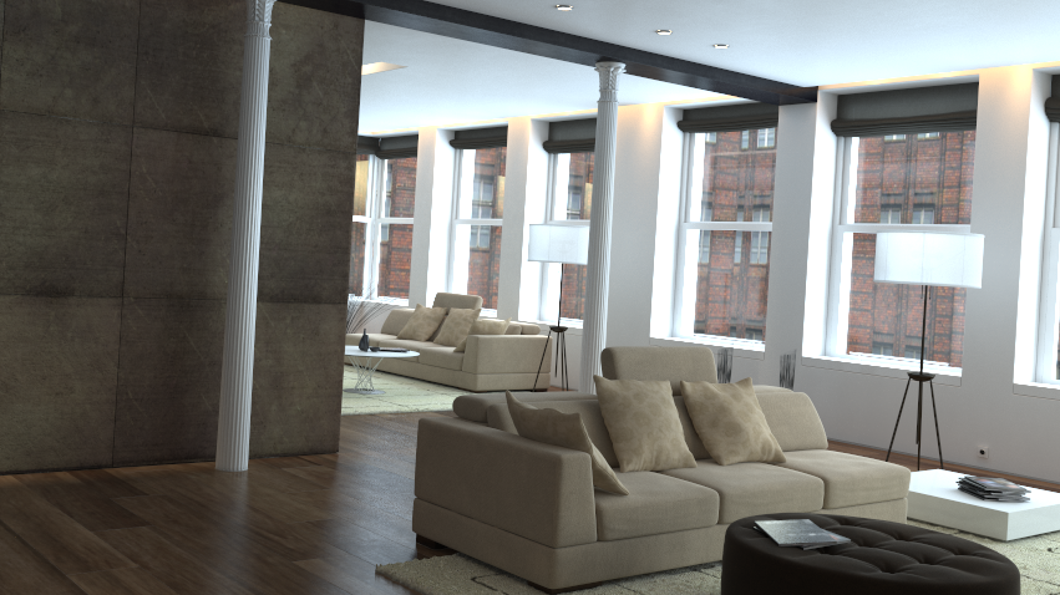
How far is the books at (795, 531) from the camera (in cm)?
423.3
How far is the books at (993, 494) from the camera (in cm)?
626.1
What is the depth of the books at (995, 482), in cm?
626.1
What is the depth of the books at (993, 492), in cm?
626.0
